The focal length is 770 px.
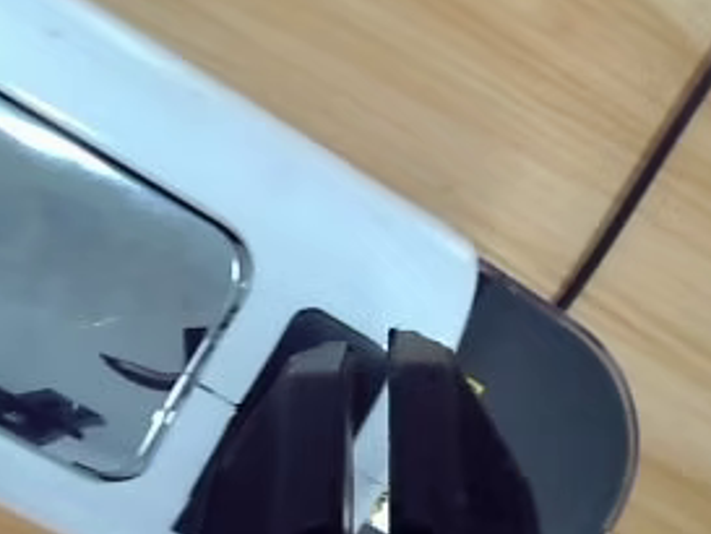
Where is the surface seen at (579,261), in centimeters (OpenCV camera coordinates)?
(10.5, -0.2, 36.6)

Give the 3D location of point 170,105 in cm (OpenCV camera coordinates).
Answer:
(-3.4, -2.9, 14.7)

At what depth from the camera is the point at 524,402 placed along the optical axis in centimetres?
19.1

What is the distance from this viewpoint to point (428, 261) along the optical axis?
0.152 meters

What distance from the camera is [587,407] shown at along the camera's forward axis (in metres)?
0.193

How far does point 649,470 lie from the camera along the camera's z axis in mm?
369

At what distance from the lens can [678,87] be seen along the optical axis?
370 mm

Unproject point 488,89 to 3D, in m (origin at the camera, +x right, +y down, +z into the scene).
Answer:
(0.060, -0.078, 0.362)

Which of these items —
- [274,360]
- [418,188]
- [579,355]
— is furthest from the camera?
[418,188]

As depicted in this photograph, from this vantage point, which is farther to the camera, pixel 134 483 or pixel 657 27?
pixel 657 27

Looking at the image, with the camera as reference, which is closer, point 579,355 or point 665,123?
point 579,355

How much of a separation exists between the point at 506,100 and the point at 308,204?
24.0cm

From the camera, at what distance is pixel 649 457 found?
369 millimetres

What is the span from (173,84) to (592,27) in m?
0.266

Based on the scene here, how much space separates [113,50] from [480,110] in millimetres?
236

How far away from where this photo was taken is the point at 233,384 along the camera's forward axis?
5.20 inches

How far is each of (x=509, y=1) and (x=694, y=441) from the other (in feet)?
0.737

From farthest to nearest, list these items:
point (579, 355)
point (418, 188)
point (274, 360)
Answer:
point (418, 188) > point (579, 355) > point (274, 360)

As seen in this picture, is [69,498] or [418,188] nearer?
[69,498]

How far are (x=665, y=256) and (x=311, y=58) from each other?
7.36 inches

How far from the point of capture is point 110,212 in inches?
5.25

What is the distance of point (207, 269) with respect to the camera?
0.134m

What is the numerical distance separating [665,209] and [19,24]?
0.305 meters
